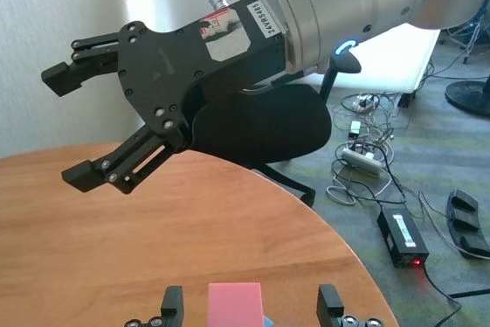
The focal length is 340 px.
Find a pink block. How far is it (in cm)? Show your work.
Position in the image: (236, 316)
Endpoints: (208, 319), (263, 319)
Apparent size = 263 - 208 = 55 px
Actual size ~ 2.9 cm
Distance = focal length * actual size / apparent size = 340 * 2.9 / 55 = 17.9 cm
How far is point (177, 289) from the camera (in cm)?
16.9
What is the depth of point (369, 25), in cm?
19.7
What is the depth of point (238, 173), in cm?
41.4
